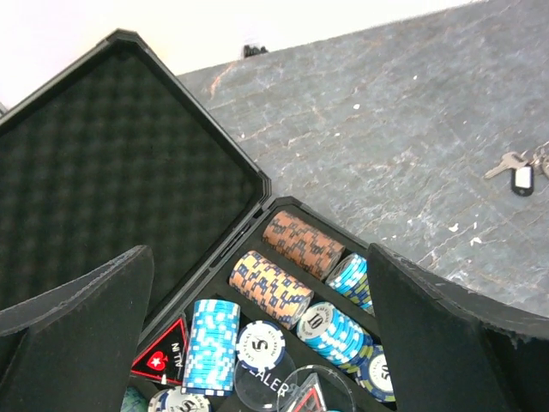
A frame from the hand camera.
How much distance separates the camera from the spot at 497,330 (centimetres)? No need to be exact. Close to 7 cm.
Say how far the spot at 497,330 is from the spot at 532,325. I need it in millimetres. roughly 10 mm
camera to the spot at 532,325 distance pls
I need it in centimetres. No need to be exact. I'd estimate 7 cm.
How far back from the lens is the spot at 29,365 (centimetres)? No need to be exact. Around 7 cm.
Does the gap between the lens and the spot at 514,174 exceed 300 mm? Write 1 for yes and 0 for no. 1
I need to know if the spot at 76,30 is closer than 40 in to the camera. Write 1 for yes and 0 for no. 1
